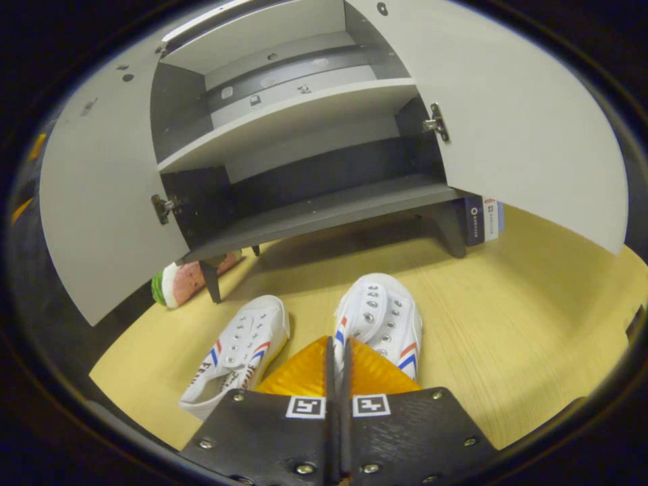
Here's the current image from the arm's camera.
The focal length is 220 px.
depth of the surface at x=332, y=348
~124 mm.
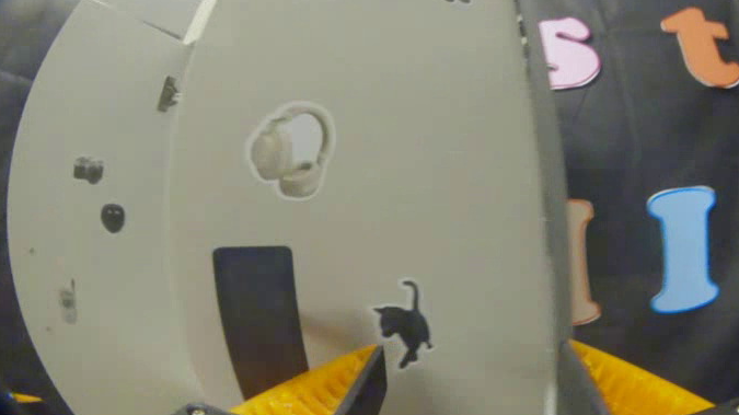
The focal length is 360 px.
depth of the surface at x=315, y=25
~180 mm.
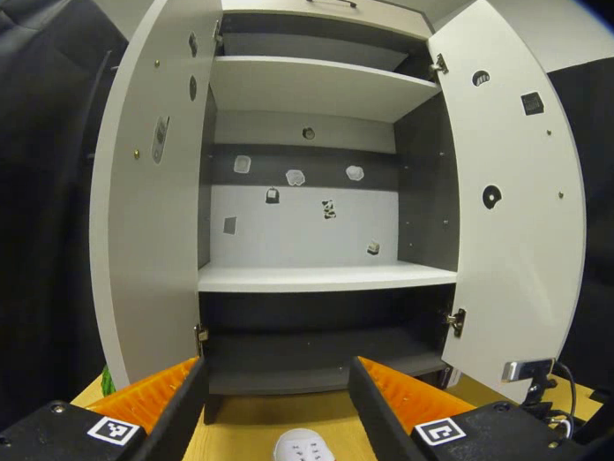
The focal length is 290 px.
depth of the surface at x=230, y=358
~474 mm.
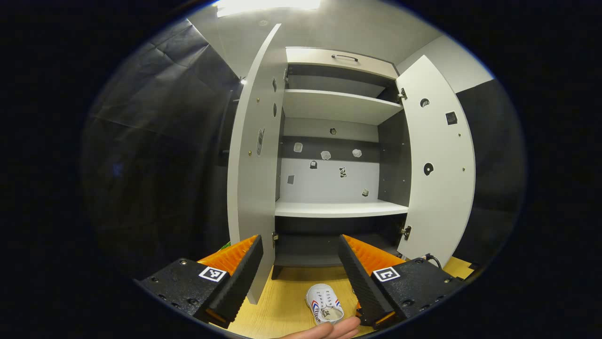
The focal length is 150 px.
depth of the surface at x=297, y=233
~648 mm.
